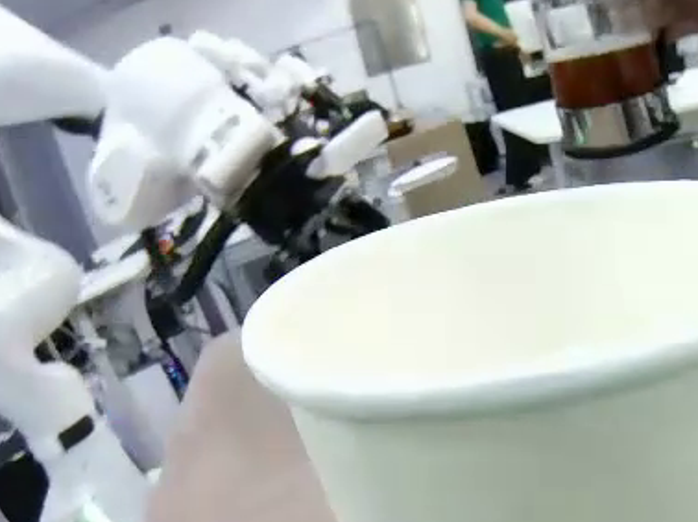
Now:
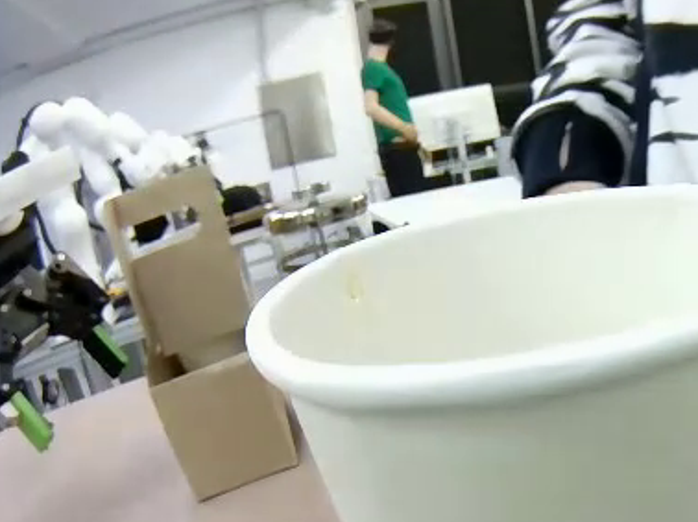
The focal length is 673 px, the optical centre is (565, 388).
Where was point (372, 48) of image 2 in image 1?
out of view
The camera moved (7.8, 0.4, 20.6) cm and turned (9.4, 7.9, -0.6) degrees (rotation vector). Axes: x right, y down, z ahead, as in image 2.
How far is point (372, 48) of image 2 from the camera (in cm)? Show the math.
In image 1: out of view, so can't triangulate
Depth by eye ≈ 378.9 cm
